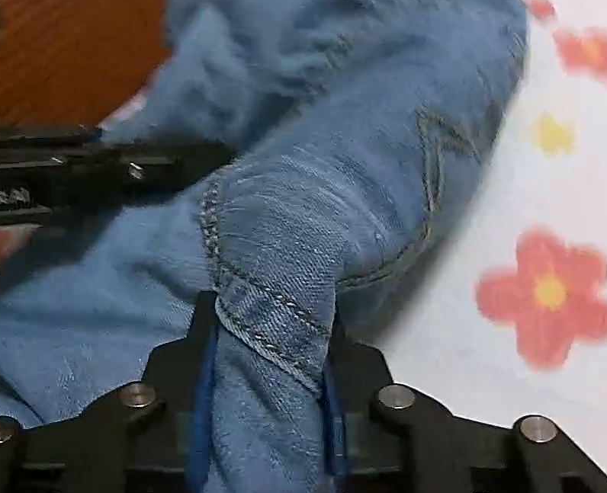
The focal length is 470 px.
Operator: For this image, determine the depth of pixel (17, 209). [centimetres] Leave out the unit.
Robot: 11.9
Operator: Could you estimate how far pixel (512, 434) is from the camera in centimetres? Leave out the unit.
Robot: 7.6
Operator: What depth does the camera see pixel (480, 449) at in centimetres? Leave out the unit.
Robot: 7.6
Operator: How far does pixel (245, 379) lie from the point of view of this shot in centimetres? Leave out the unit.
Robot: 9.8
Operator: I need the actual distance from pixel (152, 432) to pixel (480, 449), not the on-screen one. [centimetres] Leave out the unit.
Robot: 5.7
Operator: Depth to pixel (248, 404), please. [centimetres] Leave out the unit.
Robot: 9.5
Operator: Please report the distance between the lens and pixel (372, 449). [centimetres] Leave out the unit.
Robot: 7.5
